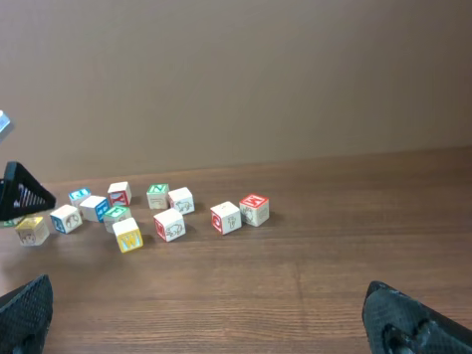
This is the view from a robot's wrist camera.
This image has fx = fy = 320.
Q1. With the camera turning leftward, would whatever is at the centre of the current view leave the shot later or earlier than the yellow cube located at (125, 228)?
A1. Earlier.

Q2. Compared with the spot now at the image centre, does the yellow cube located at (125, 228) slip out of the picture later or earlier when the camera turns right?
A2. Earlier.

